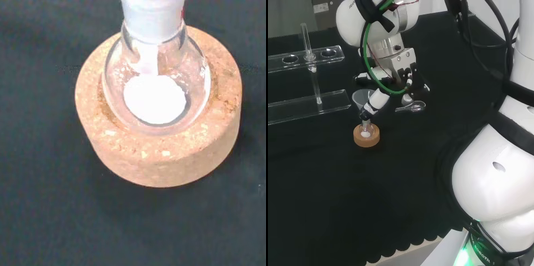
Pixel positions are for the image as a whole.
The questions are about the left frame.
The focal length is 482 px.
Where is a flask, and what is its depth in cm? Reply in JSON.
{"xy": [156, 95], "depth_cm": 21.2}
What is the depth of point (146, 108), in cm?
21.5
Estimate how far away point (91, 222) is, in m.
0.231
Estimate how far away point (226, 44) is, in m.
0.273
